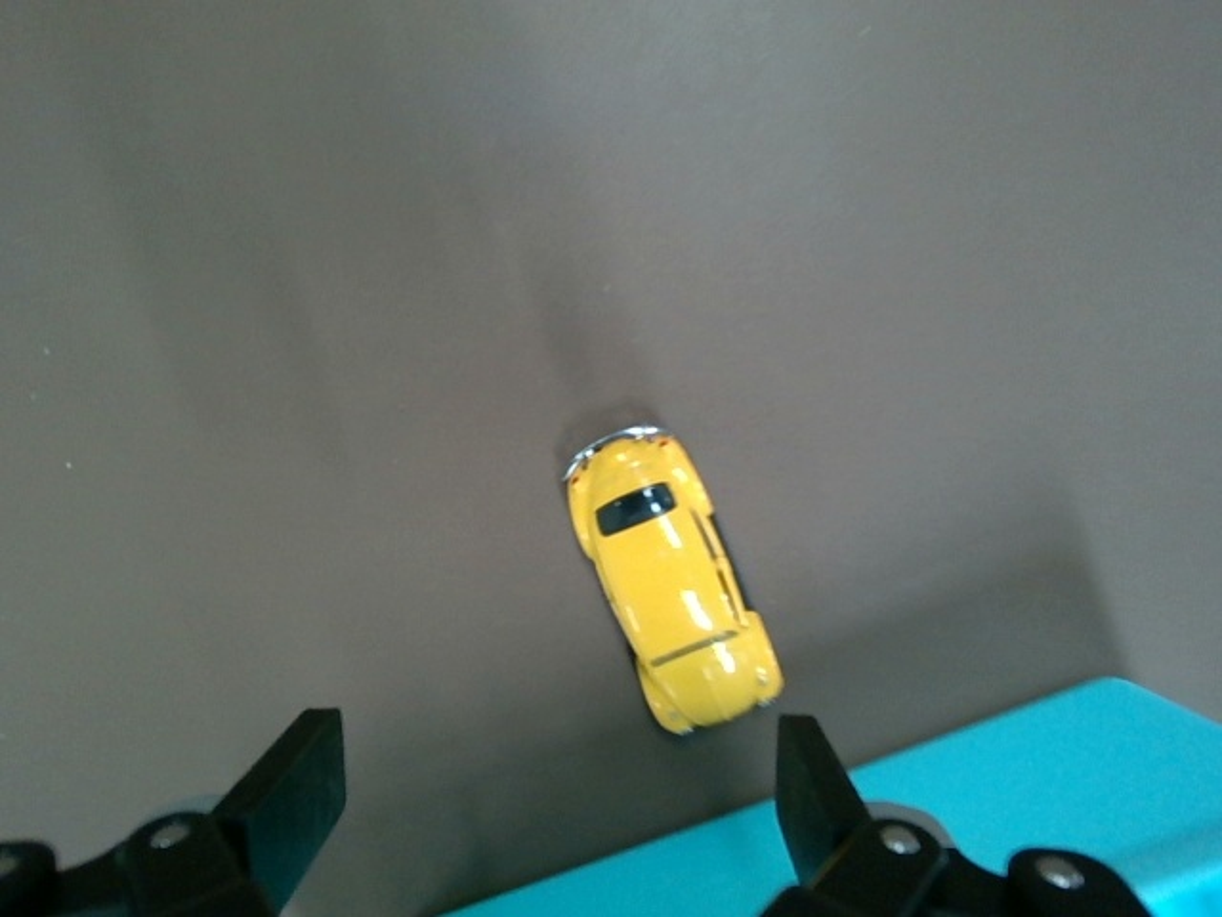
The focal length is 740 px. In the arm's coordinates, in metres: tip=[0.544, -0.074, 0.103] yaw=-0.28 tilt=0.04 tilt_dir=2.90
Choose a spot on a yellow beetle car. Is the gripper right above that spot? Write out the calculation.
Yellow beetle car: at (638, 497)
Going straight down, the gripper lands at: (596, 590)
Error right in the picture: about 0.016 m
Error up in the picture: about 0.038 m
Picture right, in the arm's axes = (cos(yaw), sin(yaw)) = (cos(-0.28), sin(-0.28)) = (0.961, -0.276)
Picture up, in the arm's axes = (-sin(yaw), cos(yaw)) = (0.276, 0.961)
Move = error right * picture right + error up * picture up = 0.016 * (0.961, -0.276) + 0.038 * (0.276, 0.961) = (0.026, 0.032) m
Goal = tip + move = (0.544, -0.074) + (0.026, 0.032) = (0.570, -0.042) m
Distance to move = sqrt(0.026^2 + 0.032^2) = 0.041 m
Lined up (within 0.02 m)? 0.041 >= 0.02, so no
